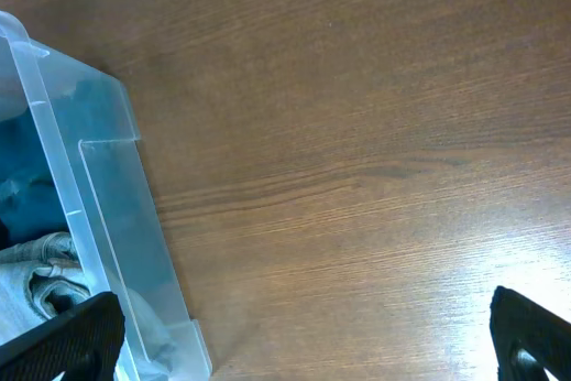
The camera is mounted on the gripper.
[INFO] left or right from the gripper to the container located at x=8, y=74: left
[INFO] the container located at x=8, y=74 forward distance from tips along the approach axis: 24.9 centimetres
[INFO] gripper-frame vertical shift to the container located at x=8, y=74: up by 2.8 centimetres
